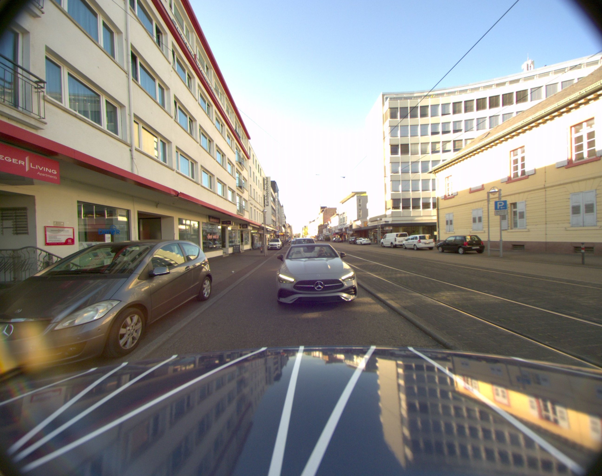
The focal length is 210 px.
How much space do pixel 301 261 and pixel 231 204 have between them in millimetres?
16468

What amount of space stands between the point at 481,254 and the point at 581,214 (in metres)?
5.25

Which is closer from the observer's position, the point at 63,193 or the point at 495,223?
the point at 63,193

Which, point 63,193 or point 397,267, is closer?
point 63,193

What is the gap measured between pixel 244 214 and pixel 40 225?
21318 millimetres

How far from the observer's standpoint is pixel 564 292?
5542 millimetres

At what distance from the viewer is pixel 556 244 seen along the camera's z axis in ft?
44.3

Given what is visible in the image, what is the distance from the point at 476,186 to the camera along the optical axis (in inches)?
764

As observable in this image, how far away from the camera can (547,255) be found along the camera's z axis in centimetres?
1358

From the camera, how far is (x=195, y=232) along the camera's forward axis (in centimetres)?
1422

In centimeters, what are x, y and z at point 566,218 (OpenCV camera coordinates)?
(1623, -135, 1297)

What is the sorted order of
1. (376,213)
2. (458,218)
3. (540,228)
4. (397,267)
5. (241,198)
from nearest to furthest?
(397,267), (540,228), (458,218), (241,198), (376,213)

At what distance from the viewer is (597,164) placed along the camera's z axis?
37.9 ft

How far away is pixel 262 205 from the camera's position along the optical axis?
41257 mm

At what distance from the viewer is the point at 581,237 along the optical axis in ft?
40.5

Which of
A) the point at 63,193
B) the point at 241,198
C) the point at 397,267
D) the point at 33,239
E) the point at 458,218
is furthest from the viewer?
the point at 241,198

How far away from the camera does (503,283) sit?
668cm

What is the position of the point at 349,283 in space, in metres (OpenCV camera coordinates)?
(1.05, 0.96, 4.70)

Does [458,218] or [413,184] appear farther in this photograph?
[413,184]

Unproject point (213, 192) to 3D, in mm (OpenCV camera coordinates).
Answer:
(-7143, -3872, 17059)

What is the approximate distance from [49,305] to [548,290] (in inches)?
407

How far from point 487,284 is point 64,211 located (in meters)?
12.7

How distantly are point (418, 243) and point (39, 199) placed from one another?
24679 millimetres
